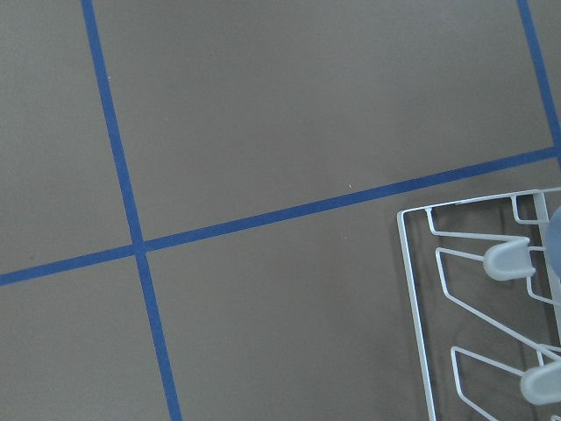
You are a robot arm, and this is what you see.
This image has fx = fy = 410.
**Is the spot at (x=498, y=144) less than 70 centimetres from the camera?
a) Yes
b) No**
a

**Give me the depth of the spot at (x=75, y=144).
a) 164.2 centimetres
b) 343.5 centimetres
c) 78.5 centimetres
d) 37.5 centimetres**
d

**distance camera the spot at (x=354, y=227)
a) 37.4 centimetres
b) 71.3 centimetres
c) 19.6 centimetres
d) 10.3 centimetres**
a

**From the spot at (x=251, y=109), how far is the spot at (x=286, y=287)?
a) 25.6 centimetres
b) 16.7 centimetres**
b

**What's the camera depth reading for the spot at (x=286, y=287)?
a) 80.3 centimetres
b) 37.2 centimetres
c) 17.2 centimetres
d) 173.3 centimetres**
b

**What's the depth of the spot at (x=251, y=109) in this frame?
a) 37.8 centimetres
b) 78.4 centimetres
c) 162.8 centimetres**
a

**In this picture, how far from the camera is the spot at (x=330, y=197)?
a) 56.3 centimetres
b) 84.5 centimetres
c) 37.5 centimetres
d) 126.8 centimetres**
c

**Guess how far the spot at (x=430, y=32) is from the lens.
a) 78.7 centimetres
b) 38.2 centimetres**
b

